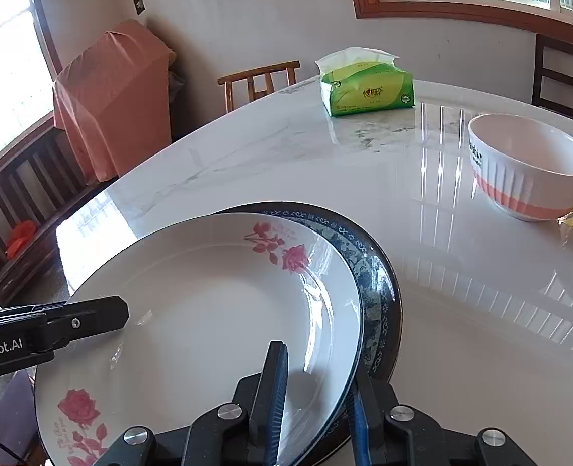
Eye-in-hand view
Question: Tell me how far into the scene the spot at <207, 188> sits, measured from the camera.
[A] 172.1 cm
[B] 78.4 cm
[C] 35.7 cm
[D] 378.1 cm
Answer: [C] 35.7 cm

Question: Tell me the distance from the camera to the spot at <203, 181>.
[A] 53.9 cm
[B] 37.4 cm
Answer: [B] 37.4 cm

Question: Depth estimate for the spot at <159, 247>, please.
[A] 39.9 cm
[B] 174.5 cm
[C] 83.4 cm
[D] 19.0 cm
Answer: [D] 19.0 cm

